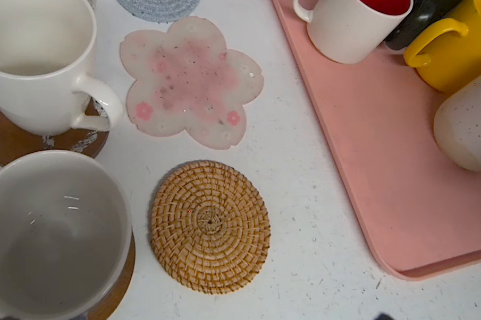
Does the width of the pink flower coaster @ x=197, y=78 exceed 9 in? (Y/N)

N.

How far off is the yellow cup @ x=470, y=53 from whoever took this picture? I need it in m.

0.390 m.

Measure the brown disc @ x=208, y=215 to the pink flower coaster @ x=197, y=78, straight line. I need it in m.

0.137 m.

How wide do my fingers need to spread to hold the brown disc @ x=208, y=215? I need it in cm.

10.5 cm.

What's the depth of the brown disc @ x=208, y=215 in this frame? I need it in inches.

12.3 in.

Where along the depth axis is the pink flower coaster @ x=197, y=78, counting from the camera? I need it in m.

0.377 m.

